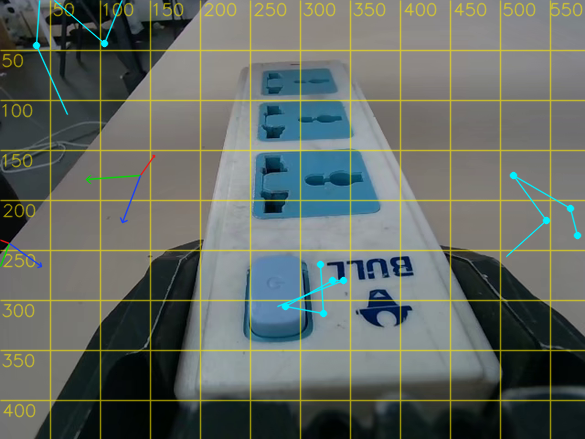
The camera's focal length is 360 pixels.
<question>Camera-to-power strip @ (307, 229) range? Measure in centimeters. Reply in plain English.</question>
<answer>The power strip @ (307, 229) lies at roughly 8.4cm from the camera.</answer>
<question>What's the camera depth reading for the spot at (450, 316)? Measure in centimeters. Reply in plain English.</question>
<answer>Along the camera's viewing axis, the spot at (450, 316) is 6.6cm out.</answer>
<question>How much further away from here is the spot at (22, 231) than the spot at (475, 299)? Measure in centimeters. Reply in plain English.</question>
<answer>From the viewpoint, the spot at (22, 231) is farther than the spot at (475, 299) by approximately 8.7cm.</answer>
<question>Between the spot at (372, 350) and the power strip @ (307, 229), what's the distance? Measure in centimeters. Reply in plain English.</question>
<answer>Measured point to point, the spot at (372, 350) and the power strip @ (307, 229) are 3.2cm apart.</answer>
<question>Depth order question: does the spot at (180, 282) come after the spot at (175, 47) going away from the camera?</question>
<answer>no</answer>
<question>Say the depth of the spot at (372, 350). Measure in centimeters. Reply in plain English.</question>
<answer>The camera sees the spot at (372, 350) at a depth of 6.2cm.</answer>
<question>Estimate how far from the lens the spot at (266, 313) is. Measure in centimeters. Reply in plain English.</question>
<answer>The distance from the camera to the spot at (266, 313) is 6.5cm.</answer>
